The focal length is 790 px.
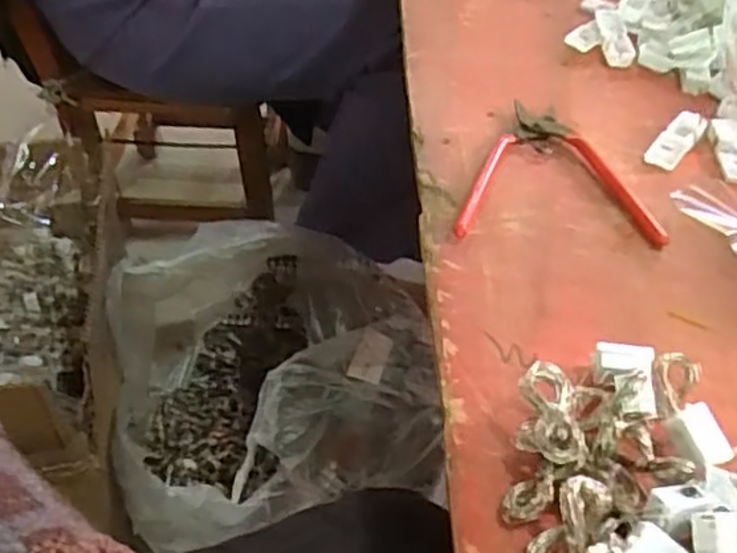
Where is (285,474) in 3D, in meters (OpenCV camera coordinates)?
(-0.072, 0.172, 0.685)

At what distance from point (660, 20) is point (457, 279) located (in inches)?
13.80

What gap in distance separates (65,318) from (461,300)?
0.614 meters

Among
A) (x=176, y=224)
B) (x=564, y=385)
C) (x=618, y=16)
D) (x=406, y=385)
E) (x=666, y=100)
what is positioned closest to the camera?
(x=564, y=385)

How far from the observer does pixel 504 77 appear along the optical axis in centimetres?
60.3

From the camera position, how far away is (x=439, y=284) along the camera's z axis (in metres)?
0.442

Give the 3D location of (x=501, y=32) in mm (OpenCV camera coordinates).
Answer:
(110, -201, 663)

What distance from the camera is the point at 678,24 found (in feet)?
2.121

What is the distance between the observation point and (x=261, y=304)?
1.009 m

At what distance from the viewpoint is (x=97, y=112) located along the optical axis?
3.731 ft

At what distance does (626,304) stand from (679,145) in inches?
6.03

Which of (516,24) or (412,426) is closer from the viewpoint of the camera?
(516,24)

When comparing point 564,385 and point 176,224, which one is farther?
point 176,224

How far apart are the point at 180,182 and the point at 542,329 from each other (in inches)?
45.47

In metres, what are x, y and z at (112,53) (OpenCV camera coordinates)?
(-0.326, -0.282, 1.035)

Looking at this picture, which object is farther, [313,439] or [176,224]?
[176,224]

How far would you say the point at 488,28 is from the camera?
2.204 feet

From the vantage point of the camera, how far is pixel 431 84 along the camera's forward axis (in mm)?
604

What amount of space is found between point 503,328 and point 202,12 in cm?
68.9

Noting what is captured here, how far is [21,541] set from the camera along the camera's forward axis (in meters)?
0.268

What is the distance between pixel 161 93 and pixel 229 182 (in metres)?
0.347

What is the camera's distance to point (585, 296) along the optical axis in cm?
43.7

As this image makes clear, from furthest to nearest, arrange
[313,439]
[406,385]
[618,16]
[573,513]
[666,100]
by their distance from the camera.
1. [406,385]
2. [313,439]
3. [618,16]
4. [666,100]
5. [573,513]
